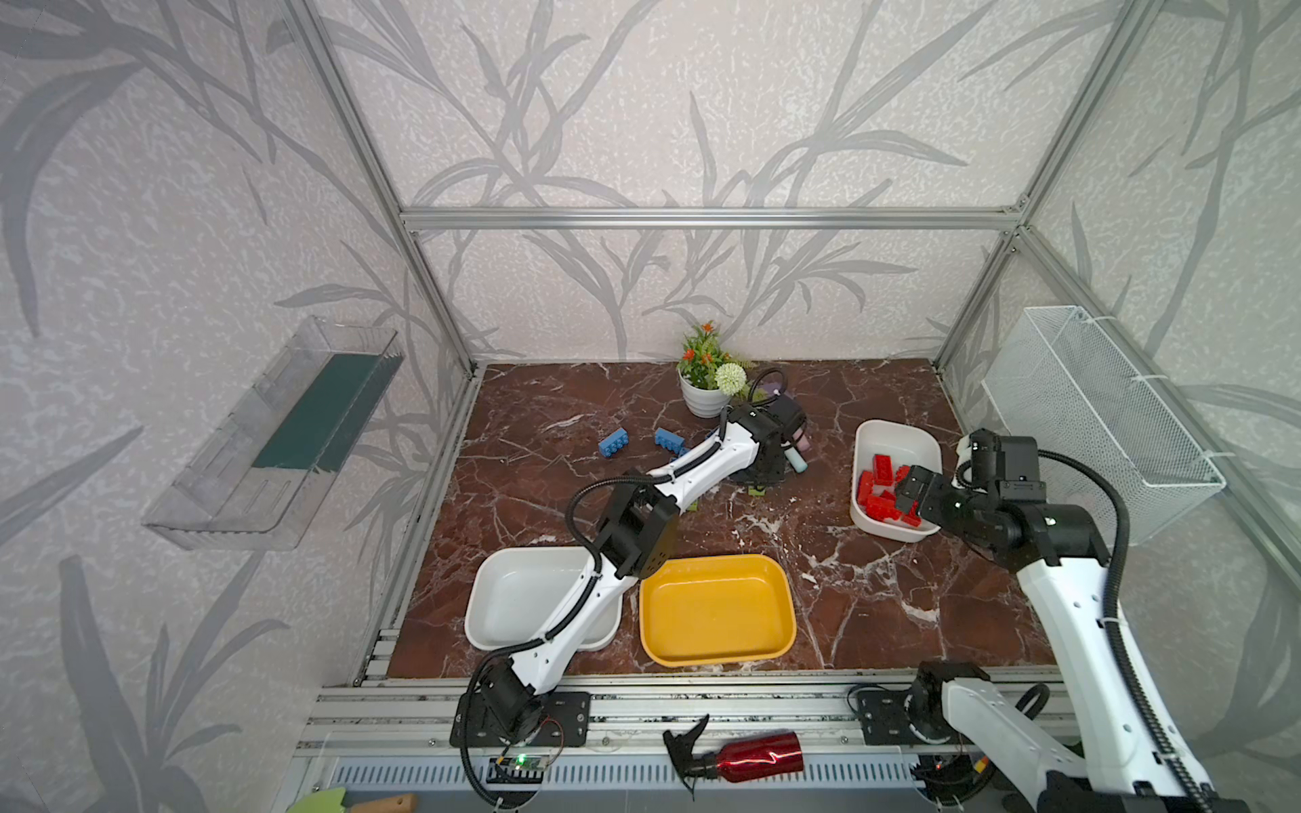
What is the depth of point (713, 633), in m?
0.834
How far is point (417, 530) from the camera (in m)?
0.991
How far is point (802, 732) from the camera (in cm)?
74.3
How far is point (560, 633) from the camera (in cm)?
64.6
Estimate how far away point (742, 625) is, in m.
0.833
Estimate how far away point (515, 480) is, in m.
1.023
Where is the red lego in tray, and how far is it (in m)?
(882, 473), 1.004 m
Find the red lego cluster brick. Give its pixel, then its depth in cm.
(866, 478), 103.5 cm
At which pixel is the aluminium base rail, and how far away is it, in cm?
(631, 717), 76.4 cm
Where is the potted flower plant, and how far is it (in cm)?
(707, 372), 102.0 cm
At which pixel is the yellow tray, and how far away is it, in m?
(711, 608), 0.846 m
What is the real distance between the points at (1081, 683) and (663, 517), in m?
0.423
